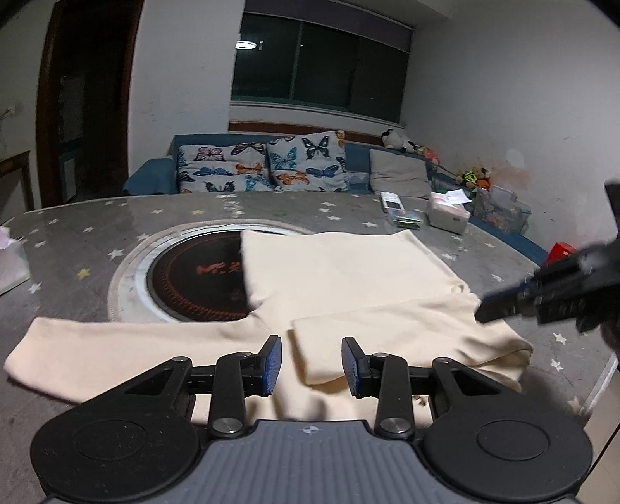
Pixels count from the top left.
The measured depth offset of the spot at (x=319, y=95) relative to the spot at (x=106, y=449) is two hundred fifty-nine centimetres.
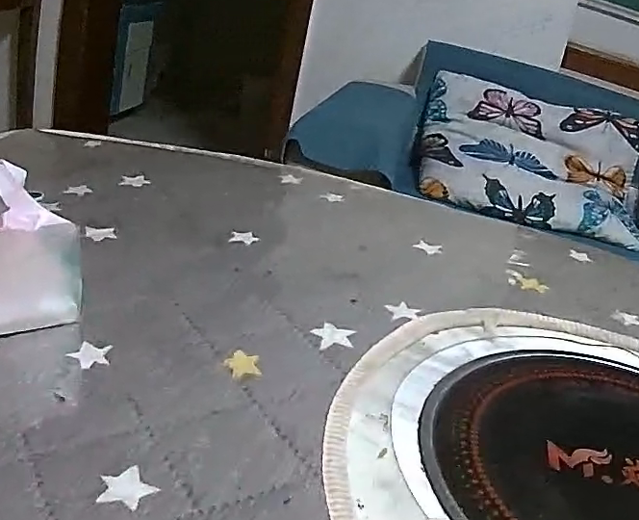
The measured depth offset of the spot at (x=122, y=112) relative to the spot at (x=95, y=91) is eighty-eight centimetres.
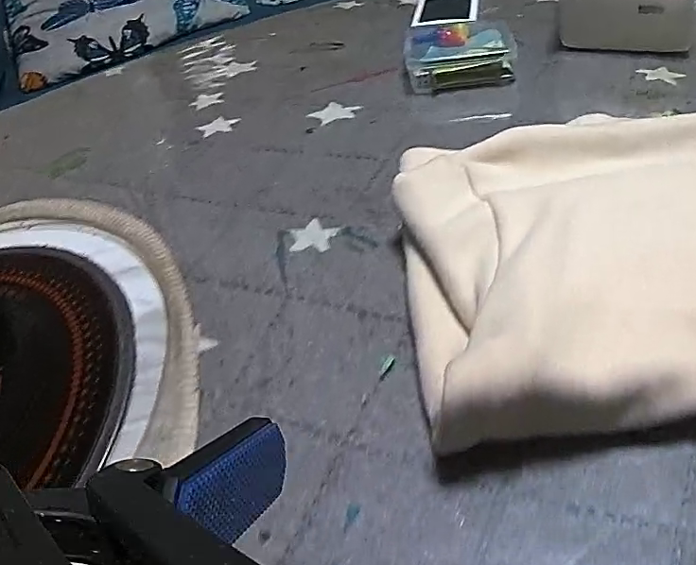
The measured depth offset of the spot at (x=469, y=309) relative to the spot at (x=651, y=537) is six centimetres.
